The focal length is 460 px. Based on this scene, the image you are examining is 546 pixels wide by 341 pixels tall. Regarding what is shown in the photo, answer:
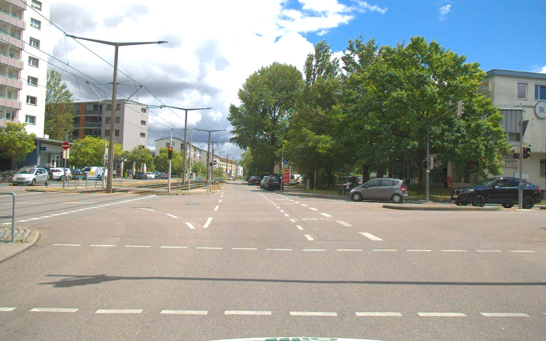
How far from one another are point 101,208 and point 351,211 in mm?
9928

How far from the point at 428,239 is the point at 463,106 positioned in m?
26.8

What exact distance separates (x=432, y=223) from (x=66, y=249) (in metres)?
10.5

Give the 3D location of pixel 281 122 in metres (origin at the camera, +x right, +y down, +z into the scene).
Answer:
(0.79, -7.58, 79.95)

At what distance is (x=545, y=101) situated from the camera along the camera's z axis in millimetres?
41026

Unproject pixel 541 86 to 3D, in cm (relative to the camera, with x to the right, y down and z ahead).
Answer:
(2381, -701, 4135)

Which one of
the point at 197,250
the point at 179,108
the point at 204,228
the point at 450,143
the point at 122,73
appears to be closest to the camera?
the point at 197,250

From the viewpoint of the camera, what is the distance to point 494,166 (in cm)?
3382

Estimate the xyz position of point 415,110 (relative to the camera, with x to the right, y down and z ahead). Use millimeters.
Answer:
(10373, -4085, 34545)

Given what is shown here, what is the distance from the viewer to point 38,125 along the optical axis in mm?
69409

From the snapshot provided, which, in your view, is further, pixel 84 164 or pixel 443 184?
pixel 84 164

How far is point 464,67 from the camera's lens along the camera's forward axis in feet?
111

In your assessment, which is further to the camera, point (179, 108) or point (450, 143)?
point (179, 108)

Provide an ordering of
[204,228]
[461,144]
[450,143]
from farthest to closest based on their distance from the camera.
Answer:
[450,143]
[461,144]
[204,228]

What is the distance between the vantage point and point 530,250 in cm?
917

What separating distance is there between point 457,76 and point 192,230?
2951 cm

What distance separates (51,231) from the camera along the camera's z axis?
10.8 metres

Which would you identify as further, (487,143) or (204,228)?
(487,143)

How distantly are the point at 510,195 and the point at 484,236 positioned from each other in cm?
1507

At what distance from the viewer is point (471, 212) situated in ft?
61.0

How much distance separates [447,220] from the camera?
15.1 metres

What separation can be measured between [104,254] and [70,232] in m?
3.31

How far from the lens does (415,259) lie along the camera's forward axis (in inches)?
318
